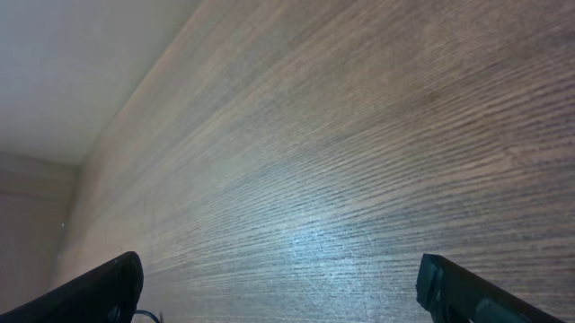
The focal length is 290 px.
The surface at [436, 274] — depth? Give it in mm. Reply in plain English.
The estimated depth of the surface at [436, 274] from the camera is 88 mm.
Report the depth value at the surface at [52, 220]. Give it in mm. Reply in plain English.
From the viewpoint of this photo, the surface at [52, 220] is 808 mm away.
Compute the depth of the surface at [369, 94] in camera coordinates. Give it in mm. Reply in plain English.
From the viewpoint of this photo, the surface at [369, 94] is 177 mm away.
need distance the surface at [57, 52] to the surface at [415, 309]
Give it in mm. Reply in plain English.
The estimated distance from the surface at [415, 309] to the surface at [57, 52] is 656 mm.
